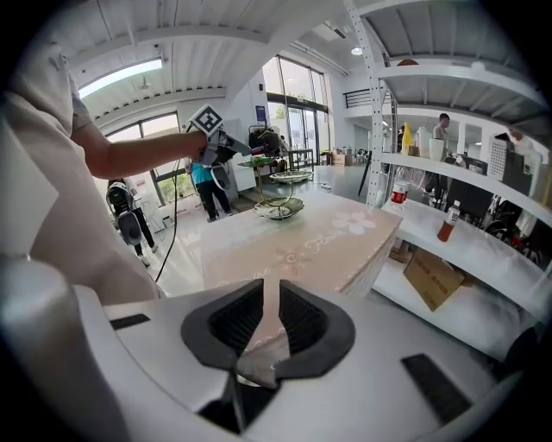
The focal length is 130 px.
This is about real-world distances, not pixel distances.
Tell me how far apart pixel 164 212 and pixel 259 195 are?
7.438ft

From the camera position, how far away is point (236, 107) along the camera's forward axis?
2.699 m

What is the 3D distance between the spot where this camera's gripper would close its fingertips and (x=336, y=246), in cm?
35.5

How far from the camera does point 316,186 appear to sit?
2657mm

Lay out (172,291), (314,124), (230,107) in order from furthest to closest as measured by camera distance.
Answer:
1. (314,124)
2. (230,107)
3. (172,291)

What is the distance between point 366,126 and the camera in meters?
4.608

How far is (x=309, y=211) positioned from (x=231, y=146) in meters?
0.449

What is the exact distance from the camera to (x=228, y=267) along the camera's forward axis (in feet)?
1.220

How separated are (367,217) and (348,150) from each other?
5936 millimetres

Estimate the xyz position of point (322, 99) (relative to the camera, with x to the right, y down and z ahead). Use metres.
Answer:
(2.041, -5.072, 4.276)

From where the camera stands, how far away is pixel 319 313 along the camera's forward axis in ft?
0.198

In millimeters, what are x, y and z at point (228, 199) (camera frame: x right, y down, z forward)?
(-1099, -438, 3043)

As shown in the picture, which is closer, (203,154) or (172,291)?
(203,154)

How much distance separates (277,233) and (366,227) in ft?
1.171

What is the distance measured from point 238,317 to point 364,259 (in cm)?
38.3

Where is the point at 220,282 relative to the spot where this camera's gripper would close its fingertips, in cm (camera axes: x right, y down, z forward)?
(-14.2, 12.5, 21.6)

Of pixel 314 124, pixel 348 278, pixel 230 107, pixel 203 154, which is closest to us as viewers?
pixel 348 278

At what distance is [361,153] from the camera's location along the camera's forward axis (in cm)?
475.3

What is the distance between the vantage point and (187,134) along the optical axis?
0.902 ft

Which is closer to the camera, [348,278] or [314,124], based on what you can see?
[348,278]

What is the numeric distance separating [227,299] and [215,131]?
1.214 feet

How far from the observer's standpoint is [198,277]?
4.081ft

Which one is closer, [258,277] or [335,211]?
[258,277]

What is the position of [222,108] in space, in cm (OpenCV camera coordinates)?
(-126.5, -269.3, 252.7)

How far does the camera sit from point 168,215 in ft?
8.335

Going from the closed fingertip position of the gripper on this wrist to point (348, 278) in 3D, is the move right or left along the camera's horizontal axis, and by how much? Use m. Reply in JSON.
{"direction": "right", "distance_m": 0.191}

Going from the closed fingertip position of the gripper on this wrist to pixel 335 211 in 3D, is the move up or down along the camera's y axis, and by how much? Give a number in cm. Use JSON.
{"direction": "up", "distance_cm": 8.2}
